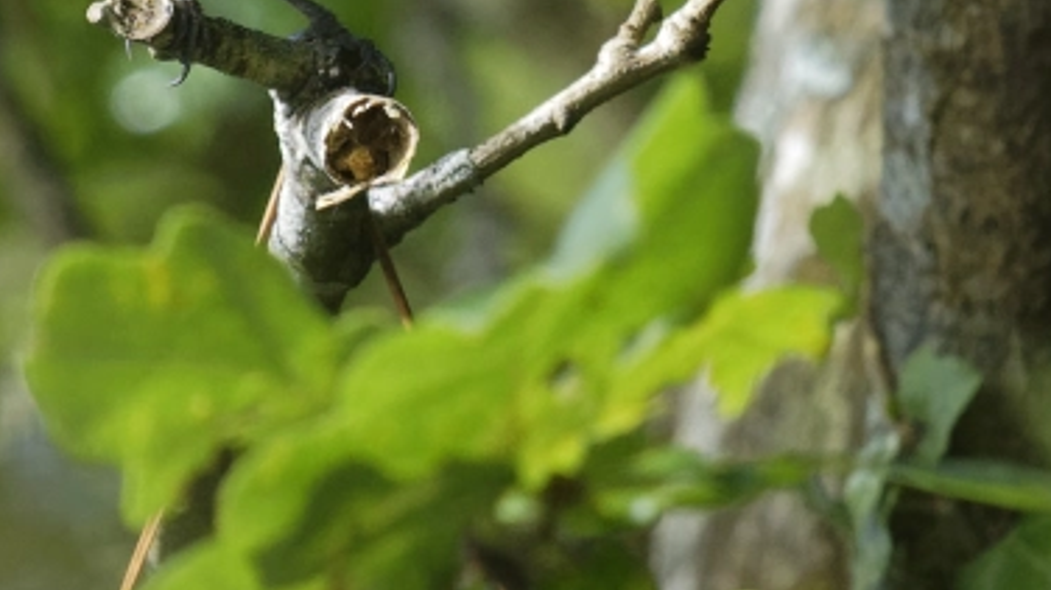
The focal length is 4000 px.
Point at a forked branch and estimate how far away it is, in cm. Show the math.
Location: (370, 130)
Edges: (90, 20), (702, 60)
Span in pixels = sqrt((702 - 90)**2 + (60 - 20)**2) = 613 px
Actual span ~ 12.4 cm
Depth = focal length * actual span / span in pixels = 4000 * 12.4 / 613 = 80.9 cm
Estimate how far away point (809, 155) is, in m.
1.110
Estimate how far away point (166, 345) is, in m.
0.675
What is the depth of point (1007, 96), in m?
0.989
